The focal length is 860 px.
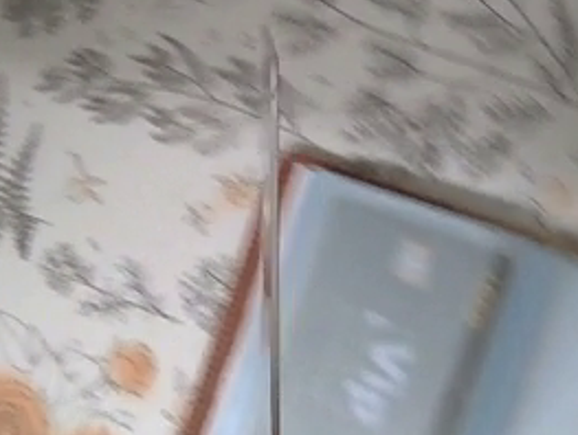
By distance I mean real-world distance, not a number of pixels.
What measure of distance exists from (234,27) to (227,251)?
74 mm

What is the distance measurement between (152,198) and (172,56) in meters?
0.05

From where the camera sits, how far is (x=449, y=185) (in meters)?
0.25

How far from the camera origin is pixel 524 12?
24.7 centimetres

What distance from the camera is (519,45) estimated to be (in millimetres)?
247

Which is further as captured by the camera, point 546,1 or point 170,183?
point 170,183

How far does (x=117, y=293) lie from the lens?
0.29 m

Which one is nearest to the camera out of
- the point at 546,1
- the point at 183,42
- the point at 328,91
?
the point at 546,1

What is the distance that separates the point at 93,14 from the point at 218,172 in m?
0.08

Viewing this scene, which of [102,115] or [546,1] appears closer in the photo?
[546,1]

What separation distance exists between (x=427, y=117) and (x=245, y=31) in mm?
69

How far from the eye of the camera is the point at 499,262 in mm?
230

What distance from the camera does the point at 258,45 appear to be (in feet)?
0.92

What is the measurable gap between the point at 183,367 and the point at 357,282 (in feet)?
0.23

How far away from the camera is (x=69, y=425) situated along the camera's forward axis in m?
0.30

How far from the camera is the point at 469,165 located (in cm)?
25.0

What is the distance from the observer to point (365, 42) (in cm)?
26.5

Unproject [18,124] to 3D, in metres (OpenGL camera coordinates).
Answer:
(-0.100, 0.035, -0.314)

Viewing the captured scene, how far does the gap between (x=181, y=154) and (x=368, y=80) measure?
0.224 ft

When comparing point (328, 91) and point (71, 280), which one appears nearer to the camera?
point (328, 91)

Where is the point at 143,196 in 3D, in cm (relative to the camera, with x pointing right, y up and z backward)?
(-4.9, 0.7, -29.1)

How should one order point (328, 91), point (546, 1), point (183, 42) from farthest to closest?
point (183, 42)
point (328, 91)
point (546, 1)

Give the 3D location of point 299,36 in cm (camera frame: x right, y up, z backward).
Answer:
(0.3, 5.8, -27.3)
